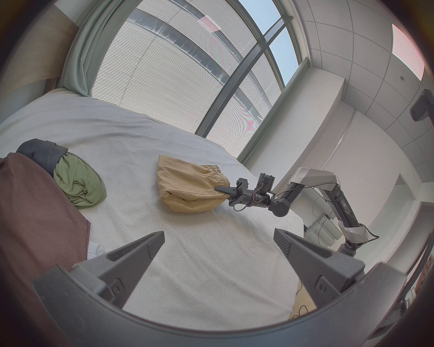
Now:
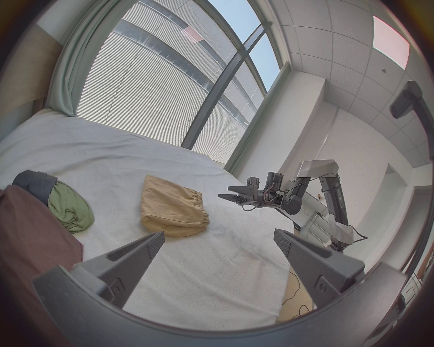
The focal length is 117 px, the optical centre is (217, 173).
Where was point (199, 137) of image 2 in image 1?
[213, 128]
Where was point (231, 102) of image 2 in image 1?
[245, 95]
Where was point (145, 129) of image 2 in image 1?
[160, 115]
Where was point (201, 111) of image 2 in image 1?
[218, 101]
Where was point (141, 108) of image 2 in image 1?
[158, 93]
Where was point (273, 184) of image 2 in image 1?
moved
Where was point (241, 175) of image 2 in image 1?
[252, 168]
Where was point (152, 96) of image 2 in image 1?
[168, 82]
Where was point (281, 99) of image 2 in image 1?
[297, 96]
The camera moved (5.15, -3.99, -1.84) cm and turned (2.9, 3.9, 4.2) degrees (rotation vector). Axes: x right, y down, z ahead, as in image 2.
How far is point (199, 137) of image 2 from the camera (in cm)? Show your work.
In image 1: (213, 128)
Lens distortion: small
Corrected for the turn = (213, 128) rotated by (-2.9, -3.9, -4.2) degrees = (202, 135)
Parallax in x = 202 - 199 = 3 px, too small to triangulate
Depth ≈ 157.8 cm
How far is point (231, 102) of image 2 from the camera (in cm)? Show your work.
In image 1: (245, 95)
Lens distortion: too large to triangulate
Depth ≈ 158.4 cm
